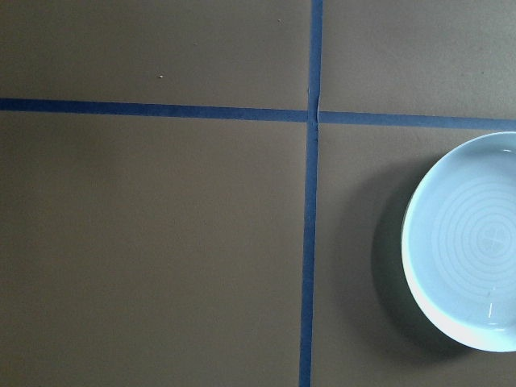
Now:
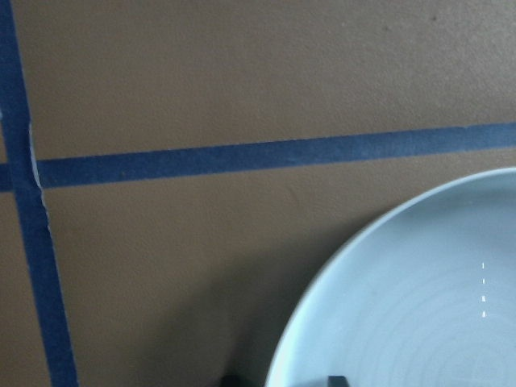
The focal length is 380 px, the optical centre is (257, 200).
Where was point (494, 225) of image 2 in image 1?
[503, 166]
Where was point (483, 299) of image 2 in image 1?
[497, 202]
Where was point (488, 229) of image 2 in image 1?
[501, 168]
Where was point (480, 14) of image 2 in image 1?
[498, 74]
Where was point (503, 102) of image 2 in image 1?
[508, 112]
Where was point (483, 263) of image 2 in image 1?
[498, 184]
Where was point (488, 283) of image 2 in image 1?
[500, 194]
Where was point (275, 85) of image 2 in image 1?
[410, 94]
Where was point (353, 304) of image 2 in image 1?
[436, 195]
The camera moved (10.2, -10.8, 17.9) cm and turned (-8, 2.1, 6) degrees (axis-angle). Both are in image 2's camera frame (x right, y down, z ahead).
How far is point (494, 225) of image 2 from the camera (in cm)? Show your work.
Match in image 1: (503, 166)
Lens distortion: small
Corrected for the turn = (503, 166) rotated by (8, -2.1, -6) degrees = (482, 88)
Shift in y = 88 - 225 = -137 px
Pixels from centre = 88 - 200 = -112 px
Depth = (focal length * move down - pixels from centre * move ahead) / shift = (380 * (-10.8) - (-112) * 17.9) / (-137) = (-4104 - (-2004.8)) / (-137) = -2099.2 / (-137) = 15.3 cm
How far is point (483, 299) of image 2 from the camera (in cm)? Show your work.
Match in image 1: (497, 202)
Lens distortion: small
Corrected for the turn = (497, 202) rotated by (8, -2.1, -6) degrees = (477, 125)
Shift in y = 125 - 299 = -174 px
Pixels from centre = 125 - 200 = -75 px
Depth = (focal length * move down - pixels from centre * move ahead) / shift = (380 * (-10.8) - (-75) * 17.9) / (-174) = (-4104 - (-1342.5)) / (-174) = -2761.5 / (-174) = 15.9 cm
